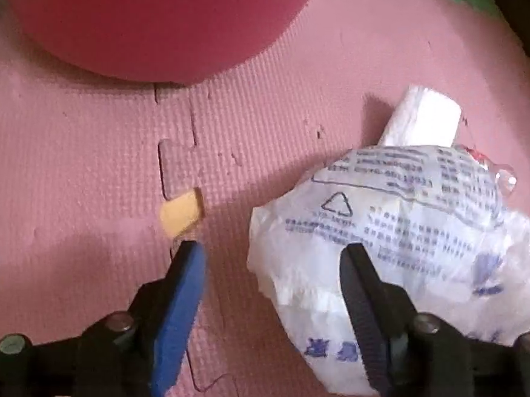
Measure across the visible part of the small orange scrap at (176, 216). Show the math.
Actual span ≈ 2.5 cm
Endpoints: (161, 224), (203, 204)
Span in the image = √((203 - 161)² + (224 - 204)²) = 47 px
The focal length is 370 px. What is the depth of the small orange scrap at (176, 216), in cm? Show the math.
Depth = focal length · actual span / span in the image = 370 · 2.5 / 47 = 19.7 cm
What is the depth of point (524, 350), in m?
0.06
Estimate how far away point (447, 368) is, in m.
0.06
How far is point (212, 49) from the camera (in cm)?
18.1
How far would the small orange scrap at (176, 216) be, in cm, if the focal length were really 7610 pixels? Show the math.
Depth = focal length · actual span / span in the image = 7610 · 2.5 / 47 = 404.8 cm
